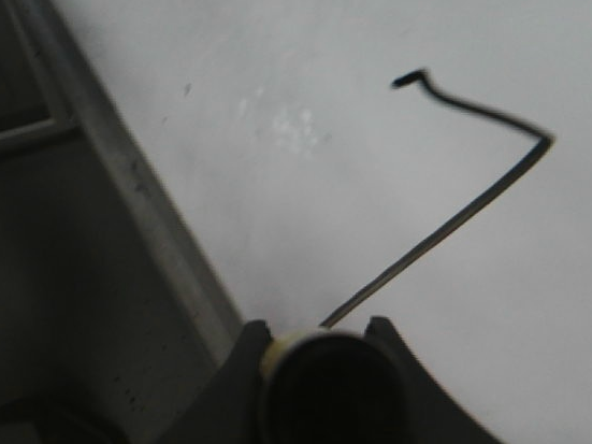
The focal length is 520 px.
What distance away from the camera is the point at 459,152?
16.9cm

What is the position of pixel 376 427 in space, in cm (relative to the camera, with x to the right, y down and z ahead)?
(1.3, 3.3, 8.6)

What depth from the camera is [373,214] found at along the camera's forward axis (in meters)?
0.179

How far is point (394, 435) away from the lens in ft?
0.276

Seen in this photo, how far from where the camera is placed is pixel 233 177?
7.88 inches

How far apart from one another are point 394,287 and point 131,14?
0.165 meters

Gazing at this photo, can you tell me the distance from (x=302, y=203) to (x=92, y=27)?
0.132 m

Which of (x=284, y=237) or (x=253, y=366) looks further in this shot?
(x=284, y=237)

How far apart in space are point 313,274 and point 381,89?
0.225 feet

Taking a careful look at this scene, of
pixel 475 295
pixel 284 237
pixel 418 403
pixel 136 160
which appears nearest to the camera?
pixel 418 403

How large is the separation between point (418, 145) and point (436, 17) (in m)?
0.044

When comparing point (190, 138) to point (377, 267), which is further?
point (190, 138)

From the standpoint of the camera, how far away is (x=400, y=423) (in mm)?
83

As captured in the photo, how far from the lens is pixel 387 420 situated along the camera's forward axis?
0.282 ft

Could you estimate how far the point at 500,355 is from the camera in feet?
0.538

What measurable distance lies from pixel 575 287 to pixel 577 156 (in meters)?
0.039

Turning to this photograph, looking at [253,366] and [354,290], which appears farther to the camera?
[354,290]

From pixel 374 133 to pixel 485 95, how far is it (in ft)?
0.124

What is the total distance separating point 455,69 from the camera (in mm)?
172

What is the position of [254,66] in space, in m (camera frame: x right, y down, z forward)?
(-0.016, -0.060, 0.204)

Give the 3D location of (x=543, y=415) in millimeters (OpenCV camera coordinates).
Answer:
(75, 59, 159)

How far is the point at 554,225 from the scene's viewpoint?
0.518 ft

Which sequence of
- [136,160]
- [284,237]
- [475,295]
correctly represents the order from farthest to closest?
[136,160] > [284,237] > [475,295]
